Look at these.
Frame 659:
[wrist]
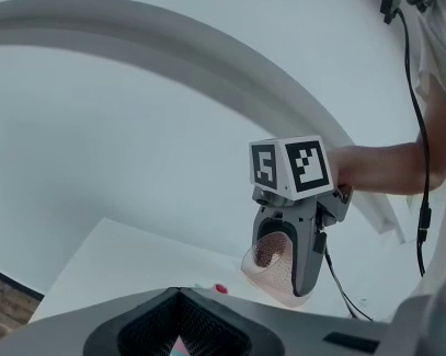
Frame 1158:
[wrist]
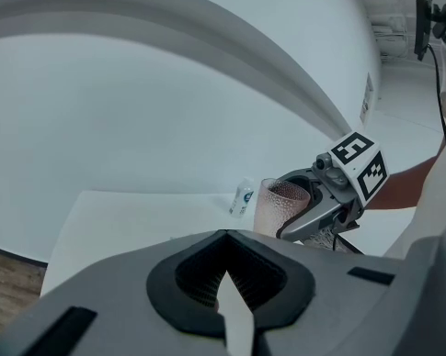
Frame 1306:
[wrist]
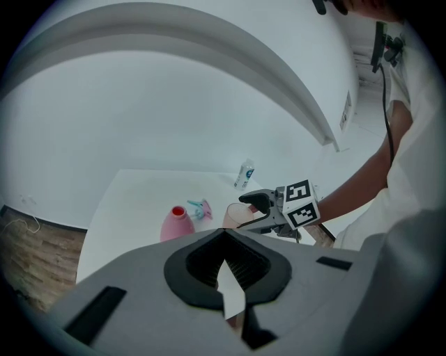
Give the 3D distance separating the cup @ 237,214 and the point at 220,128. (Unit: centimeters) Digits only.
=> 48.5
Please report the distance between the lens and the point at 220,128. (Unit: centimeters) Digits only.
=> 56.9
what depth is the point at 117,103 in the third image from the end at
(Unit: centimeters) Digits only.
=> 51.4
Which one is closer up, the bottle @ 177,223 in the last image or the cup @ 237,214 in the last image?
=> bottle
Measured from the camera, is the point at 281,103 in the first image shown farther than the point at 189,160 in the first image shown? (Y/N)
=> Y
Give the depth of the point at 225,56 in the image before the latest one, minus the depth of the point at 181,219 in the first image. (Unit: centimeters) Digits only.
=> -18.8
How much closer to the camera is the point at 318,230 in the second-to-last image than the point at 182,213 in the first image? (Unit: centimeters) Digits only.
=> 48.9
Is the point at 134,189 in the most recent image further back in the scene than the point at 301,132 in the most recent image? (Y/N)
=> N
